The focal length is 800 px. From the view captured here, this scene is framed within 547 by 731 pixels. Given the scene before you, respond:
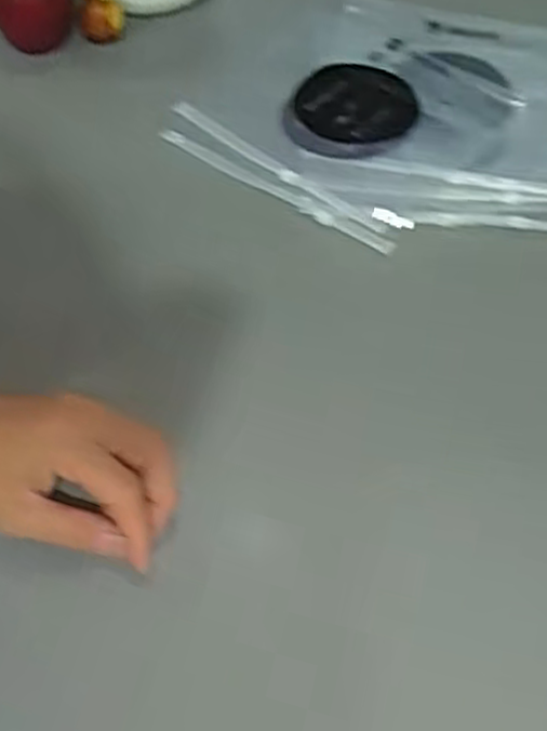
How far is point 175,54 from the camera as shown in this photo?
0.663 m

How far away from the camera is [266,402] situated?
23.53 inches

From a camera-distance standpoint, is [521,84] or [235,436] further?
[521,84]

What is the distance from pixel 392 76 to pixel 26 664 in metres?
0.502

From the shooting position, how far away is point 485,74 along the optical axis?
26.06 inches

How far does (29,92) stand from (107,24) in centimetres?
8.0

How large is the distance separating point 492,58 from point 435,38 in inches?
1.93

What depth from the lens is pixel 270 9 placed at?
71.0 centimetres

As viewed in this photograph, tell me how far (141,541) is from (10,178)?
32.9 cm

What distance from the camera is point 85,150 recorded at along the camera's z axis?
0.622 metres

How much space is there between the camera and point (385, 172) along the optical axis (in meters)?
0.593

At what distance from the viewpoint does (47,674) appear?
417 millimetres

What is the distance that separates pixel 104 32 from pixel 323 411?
34.2cm

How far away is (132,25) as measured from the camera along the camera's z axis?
682 mm

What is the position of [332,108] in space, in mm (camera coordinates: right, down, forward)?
(42, -188, 625)

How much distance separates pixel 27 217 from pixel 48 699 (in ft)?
1.138

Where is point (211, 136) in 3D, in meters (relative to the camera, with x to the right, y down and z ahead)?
(-0.047, -0.165, 0.608)

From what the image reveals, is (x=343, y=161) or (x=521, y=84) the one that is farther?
(x=521, y=84)

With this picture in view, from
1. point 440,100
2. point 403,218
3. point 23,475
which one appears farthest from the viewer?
point 440,100

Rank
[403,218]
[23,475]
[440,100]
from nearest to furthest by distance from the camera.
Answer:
[23,475], [403,218], [440,100]

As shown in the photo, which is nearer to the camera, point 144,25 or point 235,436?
point 235,436

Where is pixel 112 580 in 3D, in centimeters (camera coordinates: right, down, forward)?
(-8.8, 11.7, 42.3)

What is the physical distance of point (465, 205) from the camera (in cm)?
57.8
